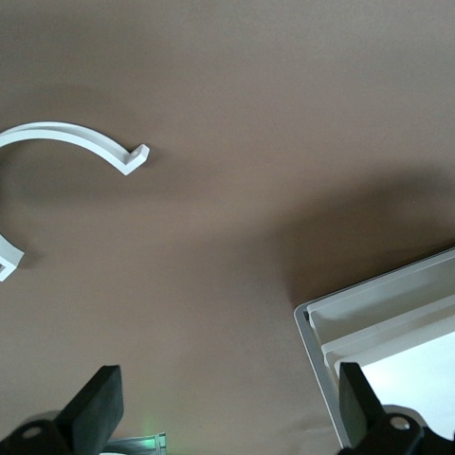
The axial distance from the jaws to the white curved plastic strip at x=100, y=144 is 16.1 cm.
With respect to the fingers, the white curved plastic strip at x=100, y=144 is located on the left.
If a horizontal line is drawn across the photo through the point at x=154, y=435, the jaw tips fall above it.
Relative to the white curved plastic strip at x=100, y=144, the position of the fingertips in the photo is lower.
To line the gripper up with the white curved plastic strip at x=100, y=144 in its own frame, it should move 12.4 cm left and 12.3 cm up.
